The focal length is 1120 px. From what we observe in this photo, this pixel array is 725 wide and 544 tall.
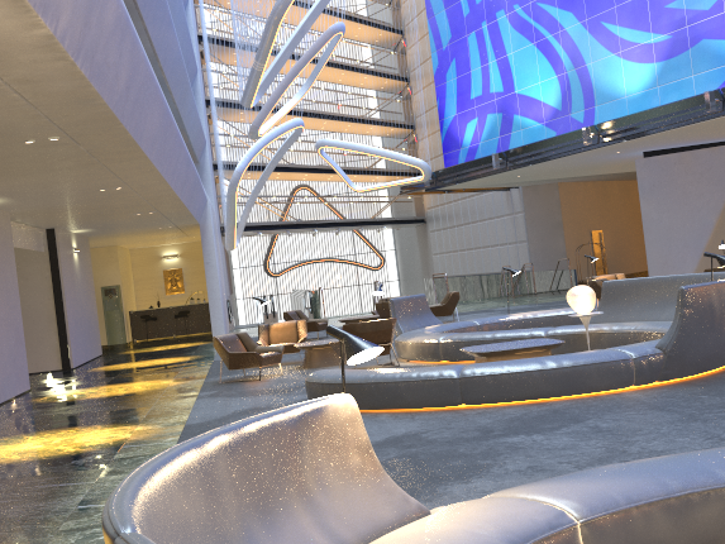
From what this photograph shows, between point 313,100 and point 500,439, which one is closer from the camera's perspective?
point 500,439

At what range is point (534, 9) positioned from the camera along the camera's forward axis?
36116 mm

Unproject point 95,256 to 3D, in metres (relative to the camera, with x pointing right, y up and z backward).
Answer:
(-9.40, 0.56, -38.84)

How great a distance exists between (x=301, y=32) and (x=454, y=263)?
29.6m

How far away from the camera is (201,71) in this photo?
44881 mm

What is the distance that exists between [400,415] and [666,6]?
22.0 meters

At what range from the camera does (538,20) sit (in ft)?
118

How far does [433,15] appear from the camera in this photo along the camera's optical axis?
139 ft

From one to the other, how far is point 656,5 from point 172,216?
14083mm

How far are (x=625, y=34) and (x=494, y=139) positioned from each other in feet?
25.8

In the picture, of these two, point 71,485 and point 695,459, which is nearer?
point 695,459

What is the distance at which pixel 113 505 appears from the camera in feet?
9.46

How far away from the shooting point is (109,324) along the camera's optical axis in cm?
3831

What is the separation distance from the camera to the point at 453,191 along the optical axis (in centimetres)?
4490

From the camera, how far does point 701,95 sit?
89.3ft

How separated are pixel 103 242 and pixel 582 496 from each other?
3212cm

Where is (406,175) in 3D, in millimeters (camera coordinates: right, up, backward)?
(2304, 5136, -60112)

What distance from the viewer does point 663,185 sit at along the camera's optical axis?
3477 centimetres

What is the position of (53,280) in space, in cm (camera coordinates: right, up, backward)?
(-742, -20, -2642)

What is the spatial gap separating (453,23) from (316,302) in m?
11.2

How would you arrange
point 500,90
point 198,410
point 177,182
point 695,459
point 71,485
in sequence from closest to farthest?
point 695,459 → point 71,485 → point 198,410 → point 177,182 → point 500,90

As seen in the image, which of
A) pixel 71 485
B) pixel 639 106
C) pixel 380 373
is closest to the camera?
pixel 71 485
